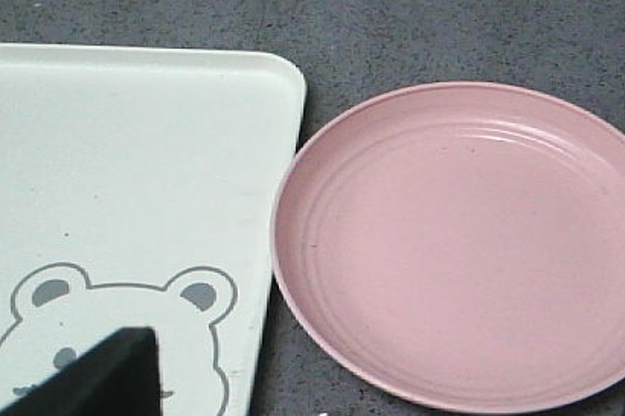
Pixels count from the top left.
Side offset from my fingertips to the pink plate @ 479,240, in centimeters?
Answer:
Right 4.4 centimeters
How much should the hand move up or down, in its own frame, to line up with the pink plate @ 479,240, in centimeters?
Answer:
Down 8.6 centimeters
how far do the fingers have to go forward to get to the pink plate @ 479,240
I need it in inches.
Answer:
9.8 inches
